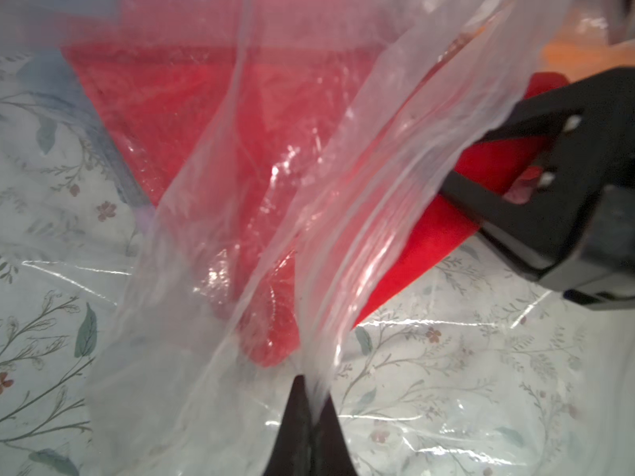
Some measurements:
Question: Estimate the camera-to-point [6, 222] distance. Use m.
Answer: 0.197 m.

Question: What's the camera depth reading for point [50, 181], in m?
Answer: 0.214 m.

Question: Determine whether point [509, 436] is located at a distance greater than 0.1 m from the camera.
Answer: Yes.

